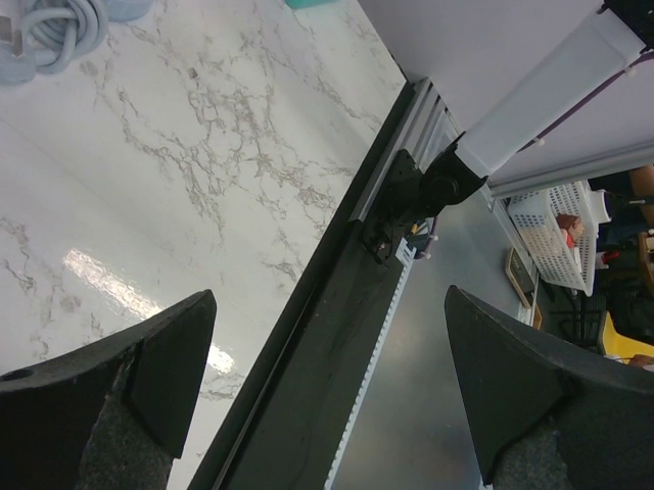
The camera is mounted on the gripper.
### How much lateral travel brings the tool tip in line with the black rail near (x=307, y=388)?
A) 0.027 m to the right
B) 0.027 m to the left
B

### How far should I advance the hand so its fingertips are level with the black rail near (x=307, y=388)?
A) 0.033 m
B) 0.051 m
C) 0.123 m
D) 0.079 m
D

